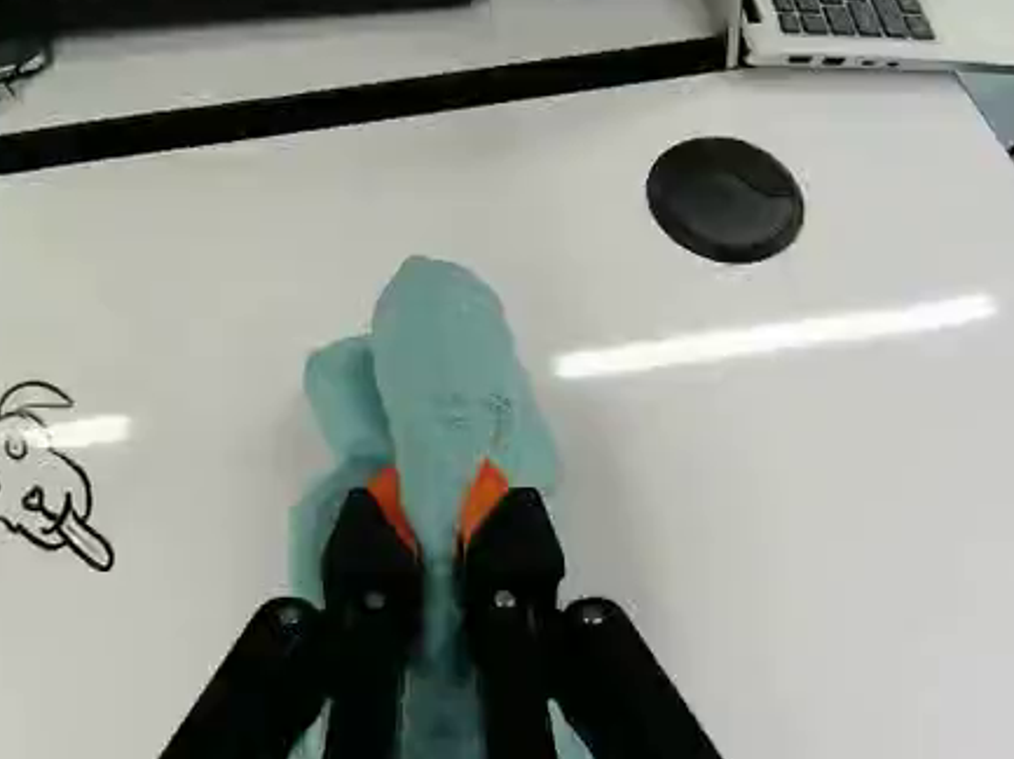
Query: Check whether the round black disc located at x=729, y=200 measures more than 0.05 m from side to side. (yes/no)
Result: Yes.
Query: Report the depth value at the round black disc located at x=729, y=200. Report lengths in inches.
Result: 12.9 in.
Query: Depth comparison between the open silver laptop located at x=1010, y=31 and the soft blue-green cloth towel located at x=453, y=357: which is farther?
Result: The open silver laptop.
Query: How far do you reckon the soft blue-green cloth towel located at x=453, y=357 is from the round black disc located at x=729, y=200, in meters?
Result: 0.254 m.
